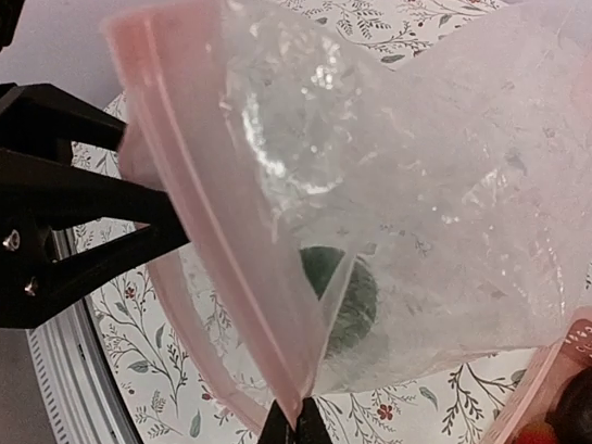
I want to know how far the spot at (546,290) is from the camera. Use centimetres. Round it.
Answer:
24 centimetres
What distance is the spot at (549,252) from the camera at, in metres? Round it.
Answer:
0.25 metres
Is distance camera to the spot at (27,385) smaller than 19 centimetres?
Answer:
No
